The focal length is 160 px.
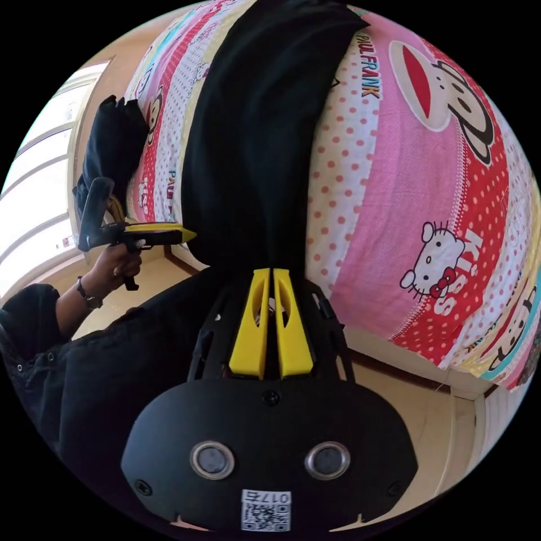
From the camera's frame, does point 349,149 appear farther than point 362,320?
No

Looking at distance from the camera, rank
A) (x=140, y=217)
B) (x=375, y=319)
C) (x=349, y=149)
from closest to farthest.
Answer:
(x=349, y=149) → (x=375, y=319) → (x=140, y=217)

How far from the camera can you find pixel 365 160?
0.097m

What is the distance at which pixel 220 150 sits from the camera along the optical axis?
0.448 ft

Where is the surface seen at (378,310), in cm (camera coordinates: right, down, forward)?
(10.7, 3.4, 13.2)

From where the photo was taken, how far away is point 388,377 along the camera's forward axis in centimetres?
59.4

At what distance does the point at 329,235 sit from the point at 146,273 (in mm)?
1391

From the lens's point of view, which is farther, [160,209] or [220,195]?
[160,209]

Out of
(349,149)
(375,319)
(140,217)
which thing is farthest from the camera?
(140,217)

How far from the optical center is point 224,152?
0.449 ft

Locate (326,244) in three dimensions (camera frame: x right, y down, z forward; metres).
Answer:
(0.051, -0.029, 0.137)

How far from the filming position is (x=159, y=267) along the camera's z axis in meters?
1.122

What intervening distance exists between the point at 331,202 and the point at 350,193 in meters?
0.019

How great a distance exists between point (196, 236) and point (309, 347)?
0.202 m

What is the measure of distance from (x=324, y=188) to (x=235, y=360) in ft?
0.474

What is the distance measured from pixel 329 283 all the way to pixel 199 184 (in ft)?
0.616

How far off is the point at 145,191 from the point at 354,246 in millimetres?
425

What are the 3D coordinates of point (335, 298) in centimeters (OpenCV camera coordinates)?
(6.5, 2.3, 14.9)

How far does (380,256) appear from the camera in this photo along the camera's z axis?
116 millimetres

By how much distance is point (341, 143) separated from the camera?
10.1cm

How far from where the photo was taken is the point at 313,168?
0.122 metres

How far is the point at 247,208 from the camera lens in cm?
15.5

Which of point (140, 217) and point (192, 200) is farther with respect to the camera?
point (140, 217)
